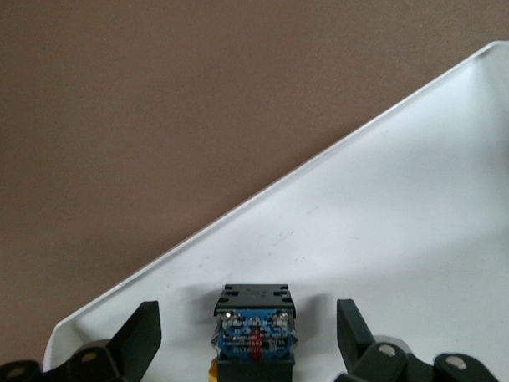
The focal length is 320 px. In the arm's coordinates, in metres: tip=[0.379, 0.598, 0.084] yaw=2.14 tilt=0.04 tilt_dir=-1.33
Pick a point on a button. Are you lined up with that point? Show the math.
Button: pixel (252, 331)
Where the gripper would land: (248, 307)
Error right in the picture ≈ 0.004 m
Error up in the picture ≈ -0.001 m
Picture right, in the arm's axes = (cos(yaw), sin(yaw)) = (cos(2.14), sin(2.14)) = (-0.539, 0.842)
Picture up, in the arm's axes = (-sin(yaw), cos(yaw)) = (-0.842, -0.539)
Move = error right · picture right + error up · picture up = 0.004 · (-0.539, 0.842) + (-0.001) · (-0.842, -0.539) = (-0.001, 0.004) m
New position = tip + move = (0.379, 0.598) + (-0.001, 0.004) = (0.378, 0.602) m
Length of the move = √((-0.001)² + 0.004²) = 0.004 m
Lined up (within 0.02 m)? 0.004 < 0.02, so yes
